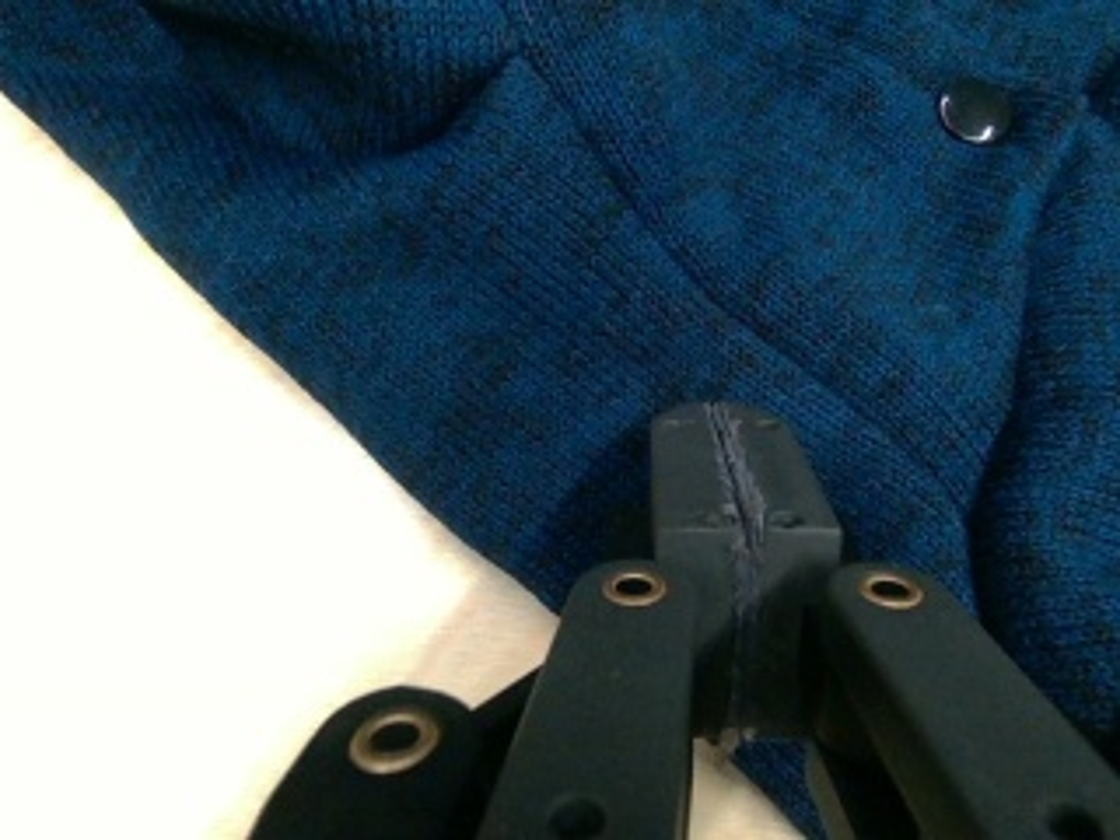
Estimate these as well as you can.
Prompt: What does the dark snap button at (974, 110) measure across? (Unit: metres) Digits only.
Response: 0.013

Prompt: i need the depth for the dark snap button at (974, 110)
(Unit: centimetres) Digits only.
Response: 12.8

